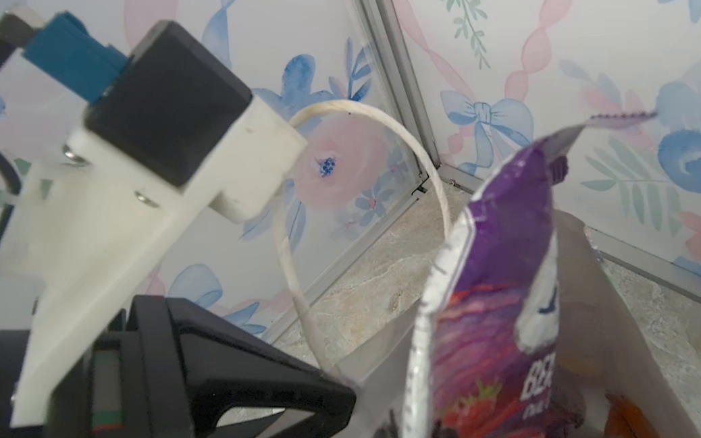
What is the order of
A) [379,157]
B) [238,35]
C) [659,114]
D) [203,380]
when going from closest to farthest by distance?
1. [203,380]
2. [659,114]
3. [238,35]
4. [379,157]

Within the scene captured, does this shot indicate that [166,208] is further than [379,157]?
No

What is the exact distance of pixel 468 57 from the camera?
1.611 ft

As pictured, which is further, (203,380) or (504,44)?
(504,44)

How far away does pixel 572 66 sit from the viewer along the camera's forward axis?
0.39 metres

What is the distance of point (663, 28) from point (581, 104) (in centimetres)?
10.9

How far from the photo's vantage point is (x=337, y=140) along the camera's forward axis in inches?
23.49

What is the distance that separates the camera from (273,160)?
5.16 inches

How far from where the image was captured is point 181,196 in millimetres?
123

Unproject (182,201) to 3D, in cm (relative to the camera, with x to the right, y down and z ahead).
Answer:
(-4.1, -0.5, 12.3)

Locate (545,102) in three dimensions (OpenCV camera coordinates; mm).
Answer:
(202, -114, 440)

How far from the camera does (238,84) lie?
0.404 feet

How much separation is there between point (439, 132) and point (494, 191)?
0.56m

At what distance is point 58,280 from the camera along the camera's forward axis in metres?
0.13

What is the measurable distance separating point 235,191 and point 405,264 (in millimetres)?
439

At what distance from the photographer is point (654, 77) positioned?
33.1cm

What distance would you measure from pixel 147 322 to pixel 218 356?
0.02 meters

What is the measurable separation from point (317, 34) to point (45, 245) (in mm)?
455

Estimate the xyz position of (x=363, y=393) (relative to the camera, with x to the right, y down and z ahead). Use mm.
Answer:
(7, 69, 198)

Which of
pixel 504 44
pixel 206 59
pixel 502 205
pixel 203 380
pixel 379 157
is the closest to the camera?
pixel 502 205

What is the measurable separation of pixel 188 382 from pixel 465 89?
0.47 meters

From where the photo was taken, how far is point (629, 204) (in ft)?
1.41

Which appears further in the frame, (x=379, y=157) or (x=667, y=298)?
(x=379, y=157)
